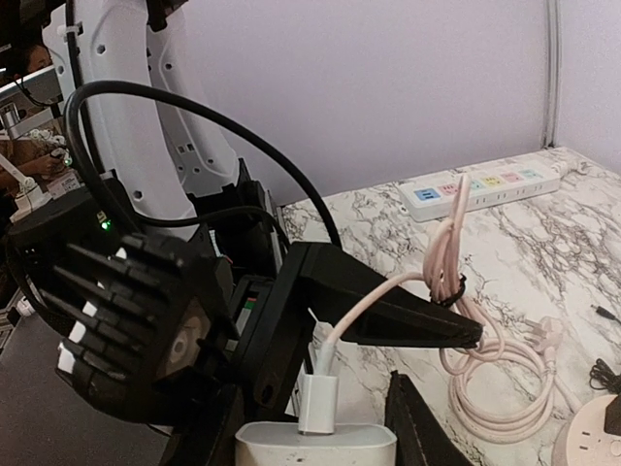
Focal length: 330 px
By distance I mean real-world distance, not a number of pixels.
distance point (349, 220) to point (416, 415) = 18.0 inches
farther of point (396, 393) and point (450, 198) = point (450, 198)
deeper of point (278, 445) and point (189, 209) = point (189, 209)
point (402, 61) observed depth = 22.5 inches
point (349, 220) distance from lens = 20.6 inches
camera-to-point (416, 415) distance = 2.8 inches
